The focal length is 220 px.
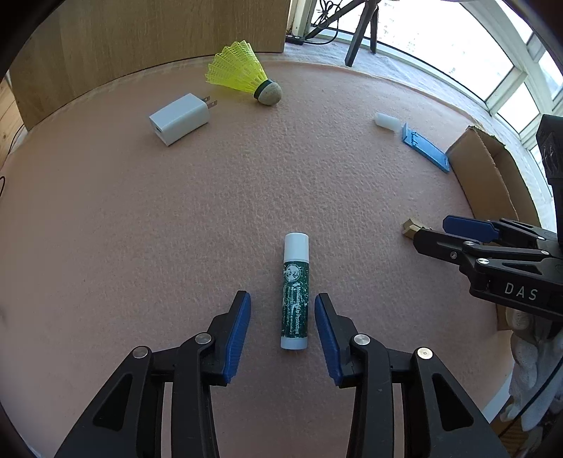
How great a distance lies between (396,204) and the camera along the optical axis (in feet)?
0.568

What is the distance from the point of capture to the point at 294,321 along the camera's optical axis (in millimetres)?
113

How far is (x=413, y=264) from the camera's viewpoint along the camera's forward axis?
0.510 feet

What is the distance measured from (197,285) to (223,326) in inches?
2.00

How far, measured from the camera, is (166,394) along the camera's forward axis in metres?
0.103

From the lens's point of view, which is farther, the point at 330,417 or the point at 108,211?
the point at 108,211

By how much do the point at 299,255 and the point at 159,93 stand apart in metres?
0.253

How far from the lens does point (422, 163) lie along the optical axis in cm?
20.2

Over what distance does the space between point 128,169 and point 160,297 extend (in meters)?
0.118

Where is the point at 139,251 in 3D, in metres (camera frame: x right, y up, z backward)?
(-0.101, -0.008, -0.128)

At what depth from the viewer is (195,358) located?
65mm

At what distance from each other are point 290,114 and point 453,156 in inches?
8.65

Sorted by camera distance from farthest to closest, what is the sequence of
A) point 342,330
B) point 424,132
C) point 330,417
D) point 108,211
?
point 424,132 > point 108,211 > point 330,417 > point 342,330

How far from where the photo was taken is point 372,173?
180 mm

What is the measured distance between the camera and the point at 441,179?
201 mm

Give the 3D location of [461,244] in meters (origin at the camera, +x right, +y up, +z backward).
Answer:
(0.113, -0.003, -0.103)

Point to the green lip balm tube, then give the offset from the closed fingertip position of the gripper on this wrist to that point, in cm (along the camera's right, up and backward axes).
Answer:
(296, 292), offset (0.7, 0.6, 1.5)

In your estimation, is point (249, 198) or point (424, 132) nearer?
point (249, 198)
